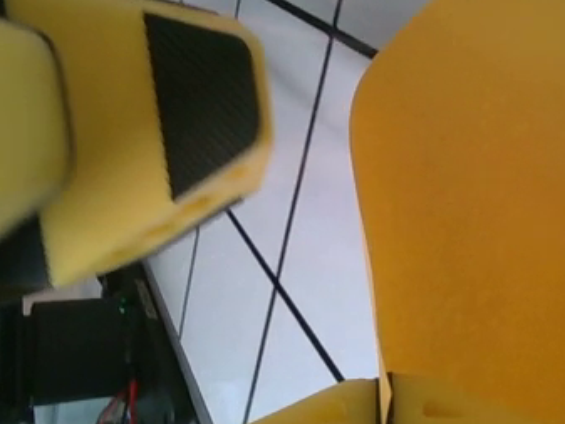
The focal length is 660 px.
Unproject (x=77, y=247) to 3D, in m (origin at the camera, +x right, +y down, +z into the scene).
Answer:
(-0.035, 0.006, 0.119)

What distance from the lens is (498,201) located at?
5.64 inches

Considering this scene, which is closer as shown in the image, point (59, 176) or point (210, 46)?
point (59, 176)

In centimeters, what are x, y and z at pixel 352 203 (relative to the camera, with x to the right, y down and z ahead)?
(2.3, -0.3, 21.0)

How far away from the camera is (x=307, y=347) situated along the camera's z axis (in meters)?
0.24

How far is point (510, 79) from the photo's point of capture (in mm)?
141

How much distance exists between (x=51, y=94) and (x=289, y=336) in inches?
7.75

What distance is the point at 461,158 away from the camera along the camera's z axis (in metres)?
0.15

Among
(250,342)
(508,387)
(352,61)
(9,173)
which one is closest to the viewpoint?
(9,173)

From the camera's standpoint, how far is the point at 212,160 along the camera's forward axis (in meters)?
0.10

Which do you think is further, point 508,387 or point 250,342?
point 250,342

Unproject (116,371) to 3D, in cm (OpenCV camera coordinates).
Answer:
(-9.7, 9.4, 41.6)

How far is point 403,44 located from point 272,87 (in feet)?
0.34

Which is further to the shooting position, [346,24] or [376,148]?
[346,24]

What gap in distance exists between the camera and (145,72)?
102mm

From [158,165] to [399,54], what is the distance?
9.4cm

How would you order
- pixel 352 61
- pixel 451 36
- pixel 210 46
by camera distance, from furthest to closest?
pixel 352 61, pixel 451 36, pixel 210 46

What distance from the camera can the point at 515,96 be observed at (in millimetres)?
140

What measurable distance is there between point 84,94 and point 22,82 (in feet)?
0.15

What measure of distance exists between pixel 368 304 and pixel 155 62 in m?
0.12

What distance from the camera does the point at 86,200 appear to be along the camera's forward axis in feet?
0.37

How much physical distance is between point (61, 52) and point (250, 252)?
18.4 cm

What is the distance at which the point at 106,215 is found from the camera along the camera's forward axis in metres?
0.11
